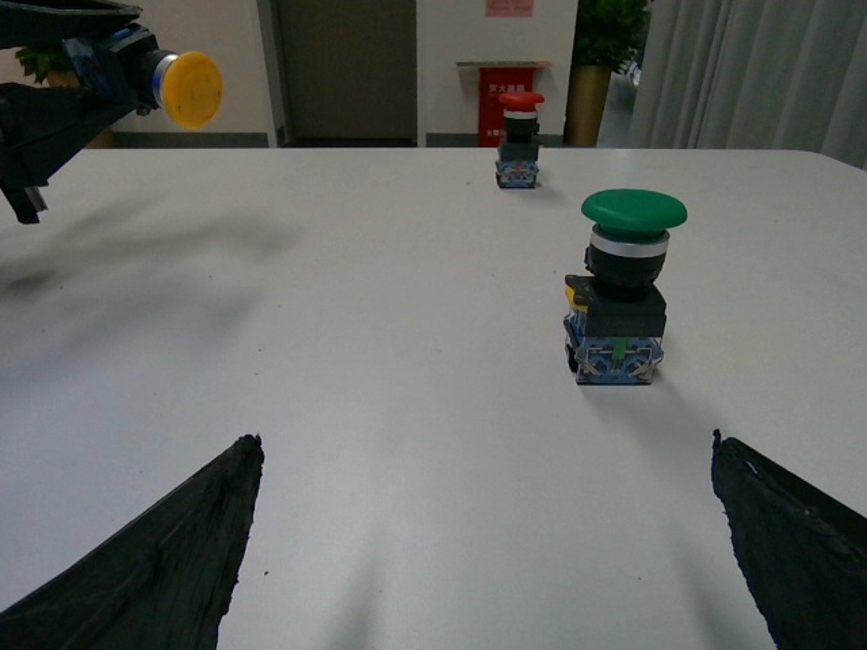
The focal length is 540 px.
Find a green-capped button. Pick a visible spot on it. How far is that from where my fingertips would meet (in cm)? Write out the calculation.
Where the fingertips would meet: at (476, 451), depth: about 10.0 cm
Green-capped button: at (625, 213), depth: about 19.8 cm
Forward = object depth - fingertip depth = 19.8 - 10.0 = 9.8 cm
Right of the fingertips: about 6.3 cm
Down from the fingertips: about -6.6 cm
Distance = sqrt(forward^2 + right^2 + down^2) = sqrt(9.8^2 + 6.3^2 + (-6.6)^2) = 13.4 cm
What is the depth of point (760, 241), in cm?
38.5
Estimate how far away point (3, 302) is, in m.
0.31
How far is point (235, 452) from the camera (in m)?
0.09
